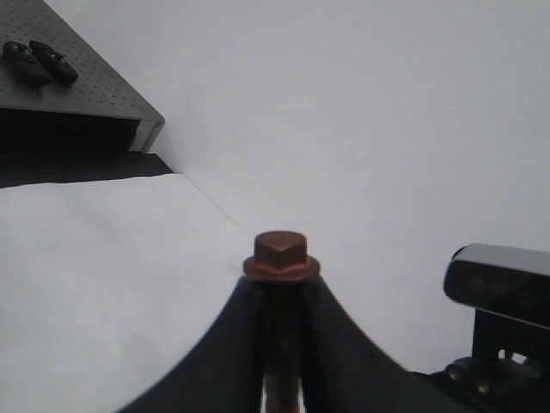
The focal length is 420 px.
Please report the distance between the lens and the copper bolt seen at (281, 256).
a: 6 inches
b: 4 inches
b
Please report the distance between the lens and the spot at (498, 194).
a: 75 inches
b: 22 inches
c: 139 inches
d: 40 inches
b
Please report the distance between the lens and the spot at (72, 172).
a: 44 inches
b: 24 inches
b
